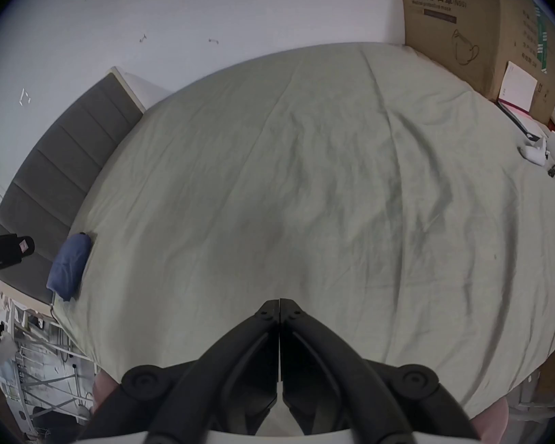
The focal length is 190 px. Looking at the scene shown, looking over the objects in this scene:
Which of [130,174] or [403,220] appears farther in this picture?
[130,174]

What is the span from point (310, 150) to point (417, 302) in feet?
0.766

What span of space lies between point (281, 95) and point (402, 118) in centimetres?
26.3

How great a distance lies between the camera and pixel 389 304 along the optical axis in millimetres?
148

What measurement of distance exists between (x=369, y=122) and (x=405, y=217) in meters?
0.177

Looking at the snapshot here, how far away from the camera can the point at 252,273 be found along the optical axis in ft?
0.655

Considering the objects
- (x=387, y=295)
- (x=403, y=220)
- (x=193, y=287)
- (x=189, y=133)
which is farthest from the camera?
(x=189, y=133)

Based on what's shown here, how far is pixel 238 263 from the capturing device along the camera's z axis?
20.9 cm

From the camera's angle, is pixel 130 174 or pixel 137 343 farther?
pixel 130 174

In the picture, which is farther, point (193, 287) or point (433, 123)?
point (433, 123)

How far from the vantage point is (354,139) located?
0.835ft

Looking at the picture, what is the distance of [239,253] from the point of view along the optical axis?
215 mm

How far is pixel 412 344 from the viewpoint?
12.3cm

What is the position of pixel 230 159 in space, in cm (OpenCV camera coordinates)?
(-7.7, -10.5, 30.5)

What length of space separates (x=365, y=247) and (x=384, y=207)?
0.053m

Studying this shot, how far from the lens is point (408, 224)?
177mm

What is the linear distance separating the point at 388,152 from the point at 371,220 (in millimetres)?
113

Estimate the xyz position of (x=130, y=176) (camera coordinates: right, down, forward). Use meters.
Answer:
(-0.400, -0.125, 0.418)

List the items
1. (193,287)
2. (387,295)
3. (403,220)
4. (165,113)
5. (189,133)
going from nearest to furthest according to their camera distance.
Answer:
(387,295) → (403,220) → (193,287) → (189,133) → (165,113)

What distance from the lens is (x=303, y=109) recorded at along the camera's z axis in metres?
0.327

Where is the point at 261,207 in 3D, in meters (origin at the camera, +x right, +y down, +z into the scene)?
(-0.020, -0.018, 0.238)

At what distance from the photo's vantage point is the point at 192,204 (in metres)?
0.278

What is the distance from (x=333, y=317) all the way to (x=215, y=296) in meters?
0.125
